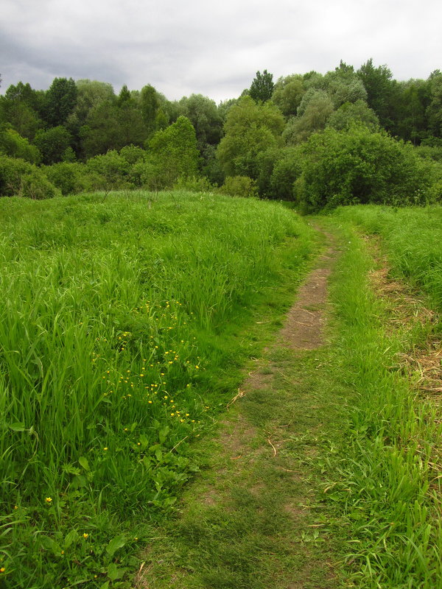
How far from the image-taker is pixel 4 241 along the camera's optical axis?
6.48 m

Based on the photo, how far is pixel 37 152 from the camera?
5781 cm

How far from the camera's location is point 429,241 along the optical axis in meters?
7.34

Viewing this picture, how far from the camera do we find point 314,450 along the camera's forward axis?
3.00 meters

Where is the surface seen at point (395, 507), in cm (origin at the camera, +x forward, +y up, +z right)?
(228, -135, 111)

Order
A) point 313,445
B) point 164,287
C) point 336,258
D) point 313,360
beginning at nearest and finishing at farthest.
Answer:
point 313,445 < point 313,360 < point 164,287 < point 336,258

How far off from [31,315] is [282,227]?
912 cm

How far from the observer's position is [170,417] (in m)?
3.33

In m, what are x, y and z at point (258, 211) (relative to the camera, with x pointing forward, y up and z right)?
(13.45, 3.10, 1.39)

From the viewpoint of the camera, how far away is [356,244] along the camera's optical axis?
10984 mm

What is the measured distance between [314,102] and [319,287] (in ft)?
146

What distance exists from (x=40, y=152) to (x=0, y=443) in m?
75.9

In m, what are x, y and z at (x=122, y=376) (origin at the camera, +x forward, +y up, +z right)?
(3.33, -0.76, -0.91)

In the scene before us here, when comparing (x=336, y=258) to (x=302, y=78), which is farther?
(x=302, y=78)

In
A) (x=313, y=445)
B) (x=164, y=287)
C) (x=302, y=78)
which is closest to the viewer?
(x=313, y=445)

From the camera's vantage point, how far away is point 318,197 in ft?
89.5

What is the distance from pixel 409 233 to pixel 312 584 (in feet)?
28.1

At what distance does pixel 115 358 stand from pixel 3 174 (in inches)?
1371

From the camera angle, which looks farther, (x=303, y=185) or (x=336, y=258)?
(x=303, y=185)

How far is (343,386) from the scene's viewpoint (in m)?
3.87

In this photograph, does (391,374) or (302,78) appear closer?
(391,374)

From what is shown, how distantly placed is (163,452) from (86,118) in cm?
9111

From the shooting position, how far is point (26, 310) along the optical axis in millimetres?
3393
